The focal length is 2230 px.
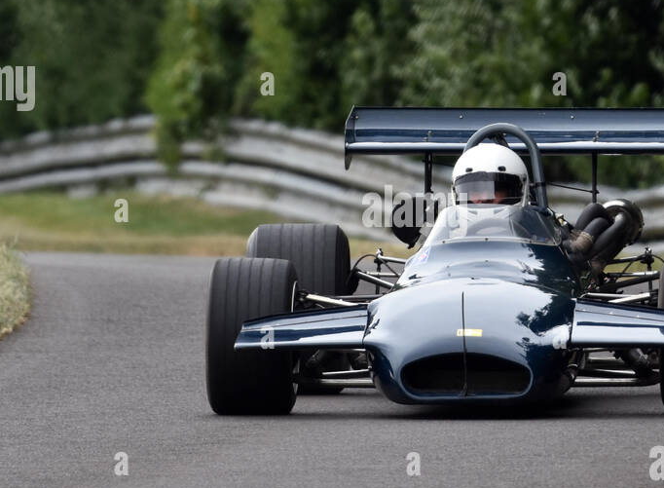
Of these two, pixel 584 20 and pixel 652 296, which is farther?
pixel 584 20

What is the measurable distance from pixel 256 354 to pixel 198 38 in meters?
20.5

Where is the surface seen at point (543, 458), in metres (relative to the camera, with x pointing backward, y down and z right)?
(-9.40, 0.91, 0.90)

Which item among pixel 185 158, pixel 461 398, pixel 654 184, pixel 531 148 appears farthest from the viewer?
pixel 185 158

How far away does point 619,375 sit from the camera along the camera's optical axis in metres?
11.2

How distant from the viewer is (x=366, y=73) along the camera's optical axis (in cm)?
2814

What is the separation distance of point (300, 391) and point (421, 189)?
1226 cm

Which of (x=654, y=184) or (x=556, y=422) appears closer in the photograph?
(x=556, y=422)

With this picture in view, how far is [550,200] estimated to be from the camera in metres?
23.3

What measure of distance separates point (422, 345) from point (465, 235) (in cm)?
123

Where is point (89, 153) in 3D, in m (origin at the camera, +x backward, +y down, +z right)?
(-32.47, -1.31, -3.52)

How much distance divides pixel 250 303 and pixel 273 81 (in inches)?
691

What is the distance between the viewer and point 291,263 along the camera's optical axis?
38.3ft

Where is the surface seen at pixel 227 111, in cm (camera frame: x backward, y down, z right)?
(-3051, -181, -143)

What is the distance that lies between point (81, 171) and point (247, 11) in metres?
3.94

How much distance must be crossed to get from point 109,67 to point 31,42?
11.4 feet

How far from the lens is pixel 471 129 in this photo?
42.3 ft

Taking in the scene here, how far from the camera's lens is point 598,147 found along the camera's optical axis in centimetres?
1276

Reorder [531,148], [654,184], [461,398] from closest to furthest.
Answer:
[461,398] < [531,148] < [654,184]

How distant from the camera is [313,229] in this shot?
42.5ft

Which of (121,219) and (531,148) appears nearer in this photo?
(531,148)

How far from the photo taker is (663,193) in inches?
849

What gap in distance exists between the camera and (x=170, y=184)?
30640 millimetres
